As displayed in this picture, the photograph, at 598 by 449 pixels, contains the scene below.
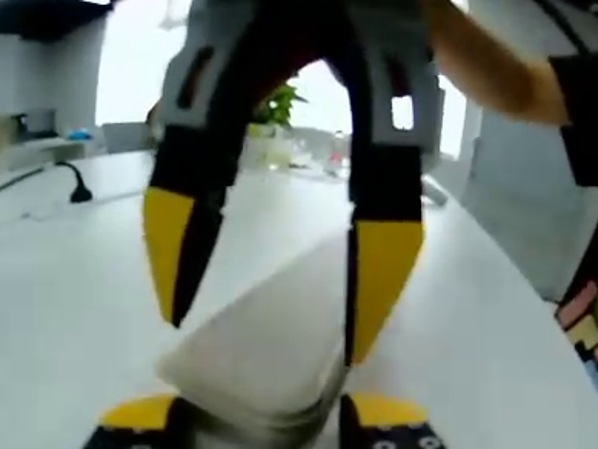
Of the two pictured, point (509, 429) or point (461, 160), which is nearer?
point (509, 429)

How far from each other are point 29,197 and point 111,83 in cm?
384.2

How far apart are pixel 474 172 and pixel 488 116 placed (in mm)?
418

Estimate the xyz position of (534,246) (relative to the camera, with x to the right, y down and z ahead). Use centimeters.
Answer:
(172.0, 10.6, 188.5)

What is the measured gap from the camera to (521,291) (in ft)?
0.961

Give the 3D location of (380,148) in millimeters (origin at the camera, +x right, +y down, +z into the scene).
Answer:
(24, -22, 89)

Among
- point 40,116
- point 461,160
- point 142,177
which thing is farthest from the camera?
point 40,116

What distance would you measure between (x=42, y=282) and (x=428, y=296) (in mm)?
301

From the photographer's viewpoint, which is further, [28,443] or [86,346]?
[86,346]

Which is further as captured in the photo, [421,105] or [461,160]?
[461,160]

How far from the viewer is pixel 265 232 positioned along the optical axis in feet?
1.144

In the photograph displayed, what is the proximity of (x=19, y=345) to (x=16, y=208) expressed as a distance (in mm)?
341

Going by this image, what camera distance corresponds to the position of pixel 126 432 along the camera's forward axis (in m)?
0.067

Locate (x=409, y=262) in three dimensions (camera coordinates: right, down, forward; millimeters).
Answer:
(32, 10, 88)

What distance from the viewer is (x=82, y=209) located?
0.347 m

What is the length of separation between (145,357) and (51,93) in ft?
17.969

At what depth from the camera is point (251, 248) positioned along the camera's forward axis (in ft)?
0.979

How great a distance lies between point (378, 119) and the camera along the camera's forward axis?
0.295ft

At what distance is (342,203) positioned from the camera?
0.576m

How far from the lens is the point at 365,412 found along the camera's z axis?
88 mm

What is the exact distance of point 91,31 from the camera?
3194mm

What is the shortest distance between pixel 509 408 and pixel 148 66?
12.908ft

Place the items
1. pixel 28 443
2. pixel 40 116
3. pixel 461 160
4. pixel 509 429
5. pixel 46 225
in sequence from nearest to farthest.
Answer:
pixel 28 443, pixel 509 429, pixel 46 225, pixel 461 160, pixel 40 116
